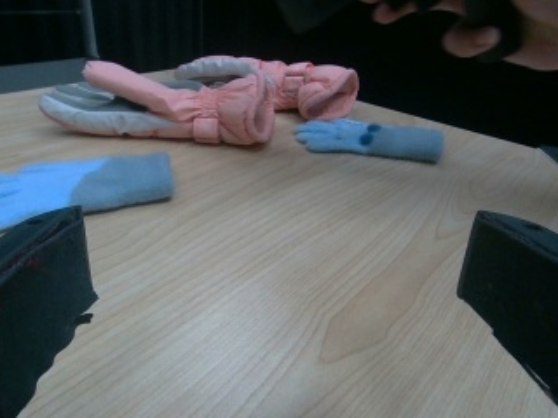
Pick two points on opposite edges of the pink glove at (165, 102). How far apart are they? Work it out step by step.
Real size ≈ 20.3 cm
Opposite edges: (44, 94), (272, 110)
Size in the image = √((272 − 44)² + (110 − 94)²) = 229 px
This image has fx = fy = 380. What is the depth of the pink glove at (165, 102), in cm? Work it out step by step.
Distance from the camera = focal length × real size / size in the image = 380 × 20.3 / 229 = 33.7 cm
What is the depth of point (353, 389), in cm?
14.4
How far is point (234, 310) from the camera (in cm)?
17.5
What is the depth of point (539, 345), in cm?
6.8
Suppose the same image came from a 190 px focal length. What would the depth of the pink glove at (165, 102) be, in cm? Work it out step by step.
Distance from the camera = focal length × real size / size in the image = 190 × 20.3 / 229 = 16.8 cm
